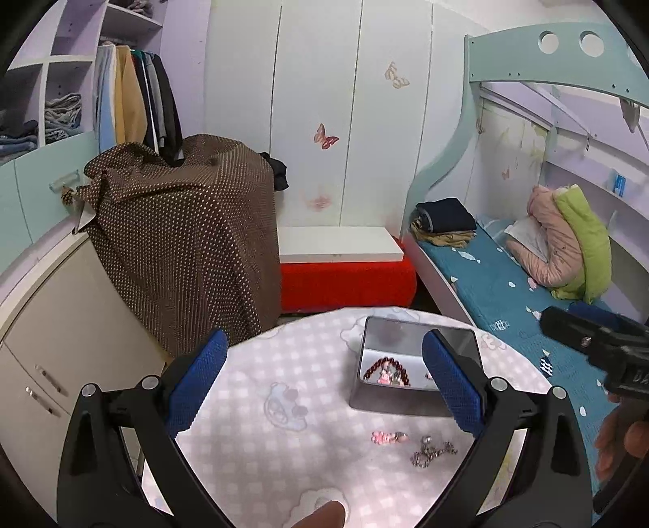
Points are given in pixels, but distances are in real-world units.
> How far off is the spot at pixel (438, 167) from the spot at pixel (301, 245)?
around 88.5 cm
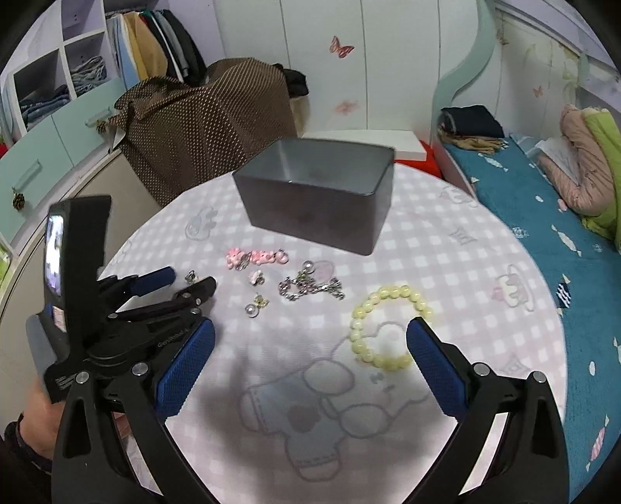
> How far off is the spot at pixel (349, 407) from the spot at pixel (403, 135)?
around 131.1 cm
